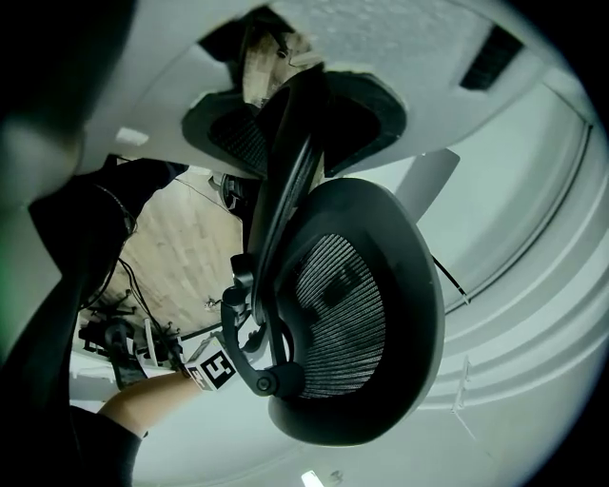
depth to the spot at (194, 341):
6.6 feet.
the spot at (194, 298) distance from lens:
5.1 feet.
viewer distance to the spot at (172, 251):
3.3 feet.
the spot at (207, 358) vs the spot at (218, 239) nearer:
The spot at (207, 358).
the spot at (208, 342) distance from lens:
0.7 feet.
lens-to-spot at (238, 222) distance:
4.1 feet.
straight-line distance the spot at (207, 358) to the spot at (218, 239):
4.1 feet.
